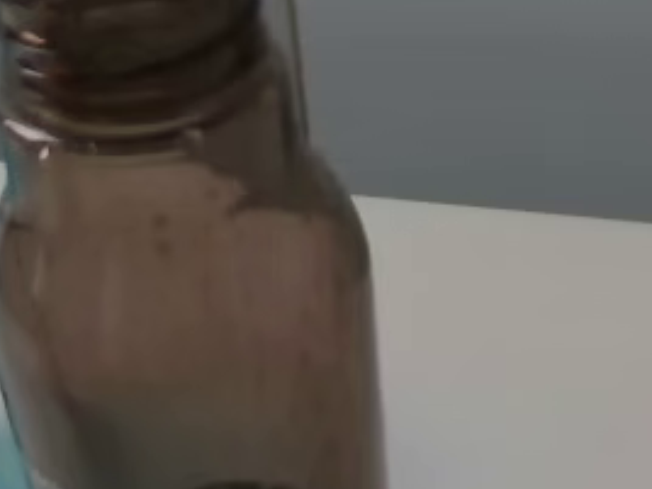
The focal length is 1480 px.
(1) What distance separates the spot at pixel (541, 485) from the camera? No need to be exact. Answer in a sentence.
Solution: The distance between the lens and the spot at pixel (541, 485) is 0.41 metres.
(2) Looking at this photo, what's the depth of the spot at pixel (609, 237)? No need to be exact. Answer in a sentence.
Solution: The camera depth at the spot at pixel (609, 237) is 0.50 metres.
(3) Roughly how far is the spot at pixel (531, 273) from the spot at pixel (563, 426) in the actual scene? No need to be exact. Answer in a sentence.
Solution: The segment joining the spot at pixel (531, 273) and the spot at pixel (563, 426) has a length of 0.07 metres.
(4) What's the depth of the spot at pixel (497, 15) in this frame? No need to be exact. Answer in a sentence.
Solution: From the lens, the spot at pixel (497, 15) is about 0.62 metres away.
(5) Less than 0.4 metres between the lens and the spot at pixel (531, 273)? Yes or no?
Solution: No.
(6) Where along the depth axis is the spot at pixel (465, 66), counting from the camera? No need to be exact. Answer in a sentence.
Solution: In camera coordinates, the spot at pixel (465, 66) has a depth of 0.64 metres.
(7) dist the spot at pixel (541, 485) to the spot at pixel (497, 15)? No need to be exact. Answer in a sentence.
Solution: Taking depth into account, the spot at pixel (541, 485) and the spot at pixel (497, 15) are 0.26 metres apart.
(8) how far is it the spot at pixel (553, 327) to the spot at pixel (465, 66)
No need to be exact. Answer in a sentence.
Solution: The 3D distance between the spot at pixel (553, 327) and the spot at pixel (465, 66) comes to 0.20 metres.
